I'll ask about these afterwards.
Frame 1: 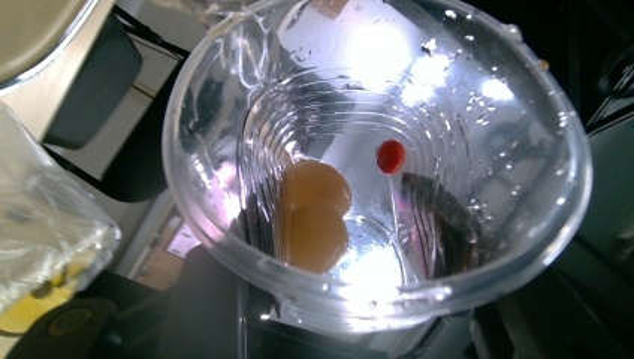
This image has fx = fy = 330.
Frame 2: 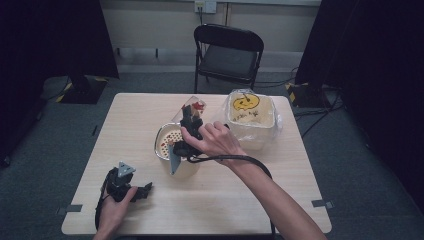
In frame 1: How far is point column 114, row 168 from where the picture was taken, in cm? About 88.5 cm.
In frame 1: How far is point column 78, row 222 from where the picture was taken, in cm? About 25.3 cm.
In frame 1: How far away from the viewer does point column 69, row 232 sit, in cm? About 25.0 cm.
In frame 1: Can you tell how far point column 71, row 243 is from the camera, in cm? About 25.1 cm.
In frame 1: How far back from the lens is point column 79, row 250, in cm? About 25.6 cm.
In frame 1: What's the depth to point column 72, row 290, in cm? About 27.2 cm.
